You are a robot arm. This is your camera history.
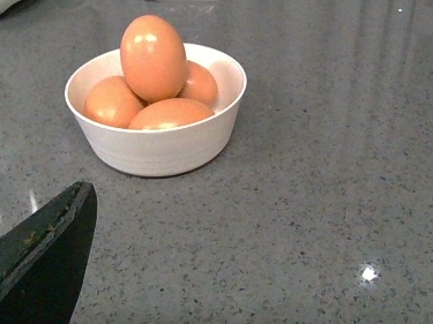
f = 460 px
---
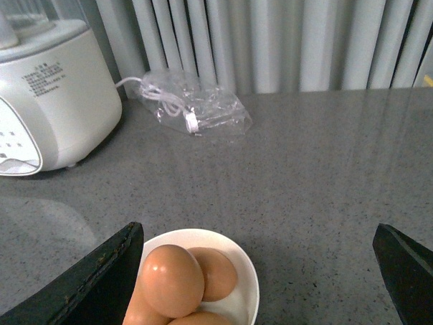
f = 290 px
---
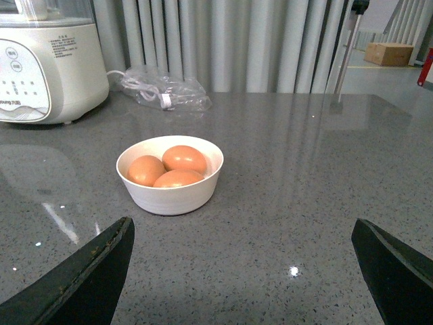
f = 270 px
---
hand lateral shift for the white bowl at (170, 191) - Left 0.053 metres
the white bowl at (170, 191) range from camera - 0.259 metres
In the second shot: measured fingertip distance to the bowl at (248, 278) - 0.138 metres
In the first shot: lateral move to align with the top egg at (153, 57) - Left 0.061 metres
